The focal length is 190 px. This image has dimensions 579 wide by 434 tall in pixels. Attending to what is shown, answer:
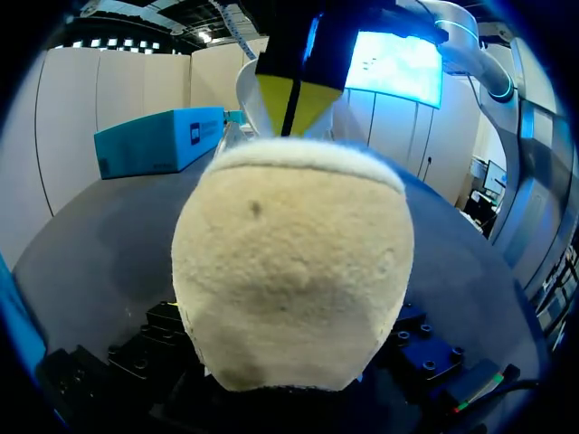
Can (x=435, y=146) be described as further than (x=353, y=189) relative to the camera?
Yes

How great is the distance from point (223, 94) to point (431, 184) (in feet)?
9.873

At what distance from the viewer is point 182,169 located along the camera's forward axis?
0.374 metres

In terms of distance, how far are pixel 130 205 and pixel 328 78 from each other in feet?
1.080

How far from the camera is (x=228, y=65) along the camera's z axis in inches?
69.16

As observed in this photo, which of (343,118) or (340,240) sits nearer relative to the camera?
(340,240)

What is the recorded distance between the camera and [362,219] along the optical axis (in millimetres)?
46

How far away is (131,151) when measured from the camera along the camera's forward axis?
31.7cm

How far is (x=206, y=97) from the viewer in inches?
79.74

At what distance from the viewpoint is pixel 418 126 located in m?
1.682

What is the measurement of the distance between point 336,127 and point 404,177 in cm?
175.2

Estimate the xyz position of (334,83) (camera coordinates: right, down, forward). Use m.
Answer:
(0.021, -0.063, 0.069)

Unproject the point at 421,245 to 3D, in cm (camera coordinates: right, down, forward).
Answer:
(17.4, 3.2, 20.5)

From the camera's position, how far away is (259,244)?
43 millimetres

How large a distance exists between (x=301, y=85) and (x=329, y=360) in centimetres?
10.9

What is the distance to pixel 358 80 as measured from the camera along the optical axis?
1301 mm

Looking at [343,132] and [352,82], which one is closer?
[352,82]

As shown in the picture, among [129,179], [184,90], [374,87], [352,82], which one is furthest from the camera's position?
[184,90]

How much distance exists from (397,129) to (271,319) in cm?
239.0

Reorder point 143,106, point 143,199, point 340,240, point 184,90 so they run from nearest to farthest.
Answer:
point 340,240, point 143,199, point 143,106, point 184,90

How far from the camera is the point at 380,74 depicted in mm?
1144

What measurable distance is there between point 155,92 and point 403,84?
9.057 ft

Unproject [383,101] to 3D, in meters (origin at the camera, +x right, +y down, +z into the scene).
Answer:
(1.062, -1.333, 1.630)
